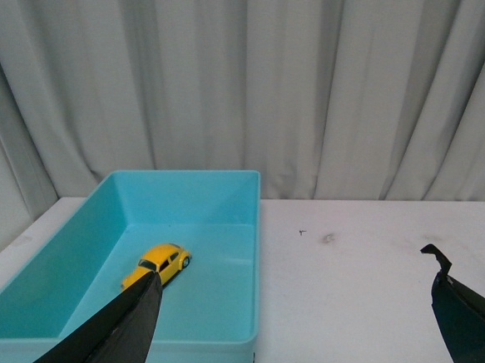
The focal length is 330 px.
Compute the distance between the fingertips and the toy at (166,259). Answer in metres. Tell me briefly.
Something like 0.353m.

